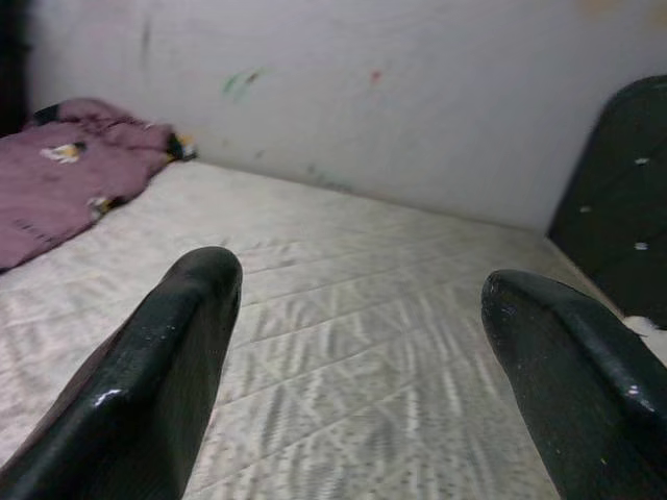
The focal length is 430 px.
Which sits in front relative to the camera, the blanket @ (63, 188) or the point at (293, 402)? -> Going with the point at (293, 402).
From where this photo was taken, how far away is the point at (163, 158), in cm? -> Approximately 131.7 cm.
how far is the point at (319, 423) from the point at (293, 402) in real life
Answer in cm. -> Roughly 4.9 cm.
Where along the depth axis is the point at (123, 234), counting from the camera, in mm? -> 925 mm from the camera.
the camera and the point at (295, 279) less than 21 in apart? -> No.
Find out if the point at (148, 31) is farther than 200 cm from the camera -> No.
